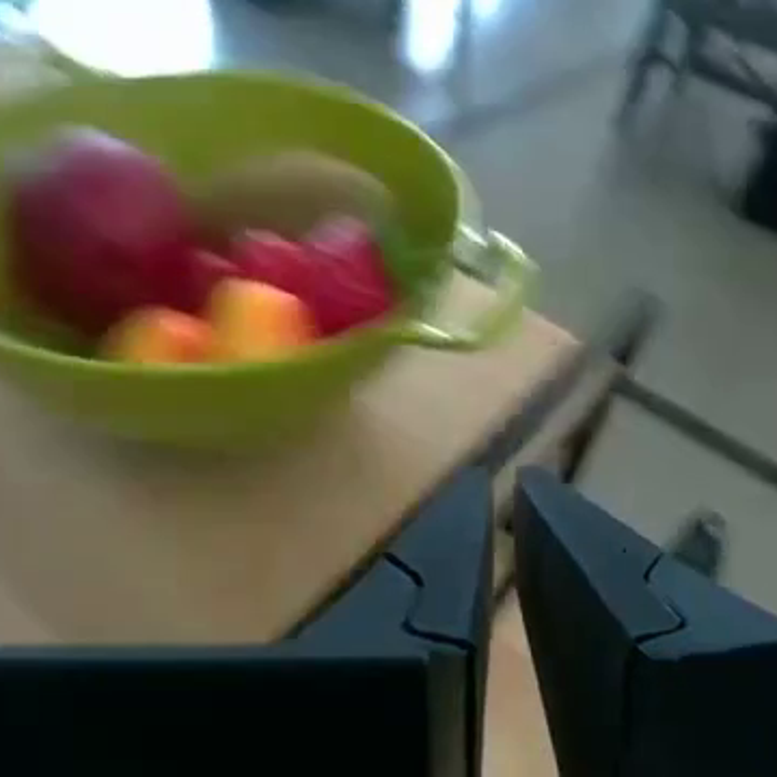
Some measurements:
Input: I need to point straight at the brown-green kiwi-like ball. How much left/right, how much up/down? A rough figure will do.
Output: Left: 73 mm; up: 31 mm
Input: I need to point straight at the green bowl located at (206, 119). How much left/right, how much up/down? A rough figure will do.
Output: Left: 97 mm; up: 57 mm
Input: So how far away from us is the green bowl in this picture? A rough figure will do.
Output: About 251 mm
